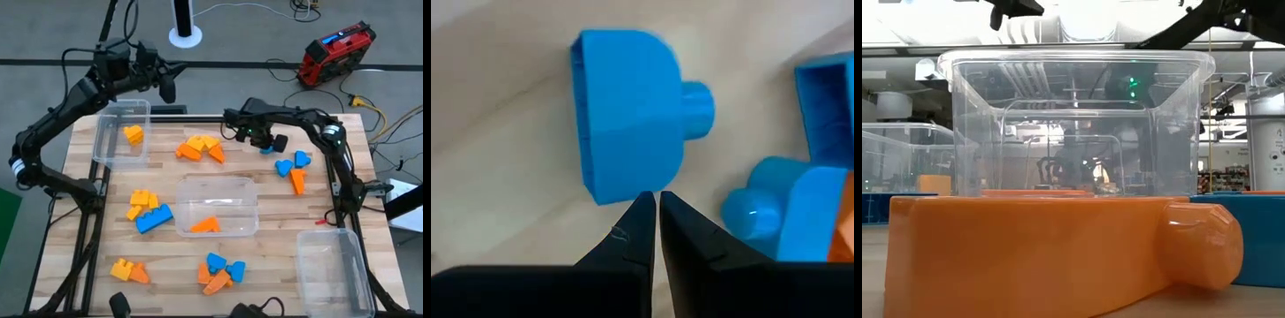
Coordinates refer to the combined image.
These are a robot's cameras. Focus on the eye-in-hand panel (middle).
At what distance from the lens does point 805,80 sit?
16.9 cm

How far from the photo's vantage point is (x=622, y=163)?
109 mm

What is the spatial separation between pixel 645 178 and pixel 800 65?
0.125m

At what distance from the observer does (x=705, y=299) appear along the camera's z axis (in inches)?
2.41

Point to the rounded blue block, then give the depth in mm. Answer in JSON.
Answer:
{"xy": [628, 124], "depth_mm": 107}

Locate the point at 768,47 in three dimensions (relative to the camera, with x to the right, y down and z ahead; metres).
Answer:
(0.072, -0.063, 0.163)

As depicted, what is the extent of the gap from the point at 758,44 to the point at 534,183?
0.139 m

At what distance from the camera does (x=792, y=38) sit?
0.549 ft

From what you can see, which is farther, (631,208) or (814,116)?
(814,116)

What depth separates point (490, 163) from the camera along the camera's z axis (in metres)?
0.122

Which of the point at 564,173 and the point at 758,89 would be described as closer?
the point at 564,173

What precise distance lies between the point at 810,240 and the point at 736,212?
0.043 metres

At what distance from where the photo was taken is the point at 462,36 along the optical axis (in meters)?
0.110

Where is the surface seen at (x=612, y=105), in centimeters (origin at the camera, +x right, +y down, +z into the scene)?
(-1.1, -1.9, 10.4)

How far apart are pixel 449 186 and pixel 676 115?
99mm

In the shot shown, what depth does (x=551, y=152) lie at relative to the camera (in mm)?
130

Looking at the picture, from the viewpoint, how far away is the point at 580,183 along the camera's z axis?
0.138 m

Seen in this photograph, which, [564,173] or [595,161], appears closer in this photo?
[595,161]
